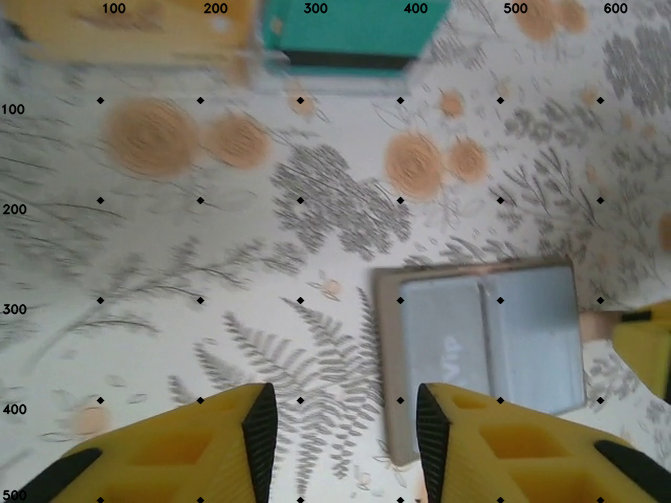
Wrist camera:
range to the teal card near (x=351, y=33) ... 20.4 cm
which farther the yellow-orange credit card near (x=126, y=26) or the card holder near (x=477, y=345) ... the card holder
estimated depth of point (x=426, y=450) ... 8.6 cm
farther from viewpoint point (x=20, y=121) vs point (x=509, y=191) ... point (x=509, y=191)
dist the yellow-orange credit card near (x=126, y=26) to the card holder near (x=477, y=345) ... 24.1 cm
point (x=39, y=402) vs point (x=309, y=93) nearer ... point (x=39, y=402)
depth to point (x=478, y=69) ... 27.8 cm
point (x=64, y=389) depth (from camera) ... 17.1 cm
